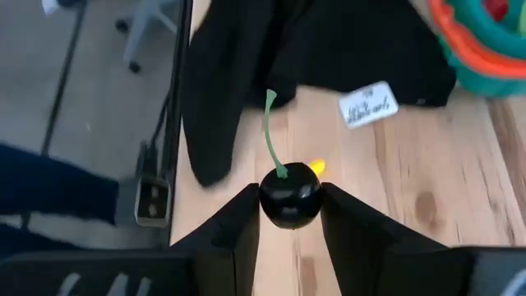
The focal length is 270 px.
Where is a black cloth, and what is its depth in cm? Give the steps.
Position in the image: (339, 45)
Opposite edges: (182, 102), (422, 20)
Apparent span = √((422 − 182)² + (102 − 20)²) = 254 px
Real span ≈ 26.9 cm
Depth = focal length × real span ÷ apparent span = 270 × 26.9 ÷ 254 = 28.6 cm
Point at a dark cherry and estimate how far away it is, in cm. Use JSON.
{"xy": [291, 196], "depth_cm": 9.4}
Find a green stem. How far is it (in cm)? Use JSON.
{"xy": [282, 173], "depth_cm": 10.0}
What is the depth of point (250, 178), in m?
0.277
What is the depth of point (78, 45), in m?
1.801
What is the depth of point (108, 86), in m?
1.595
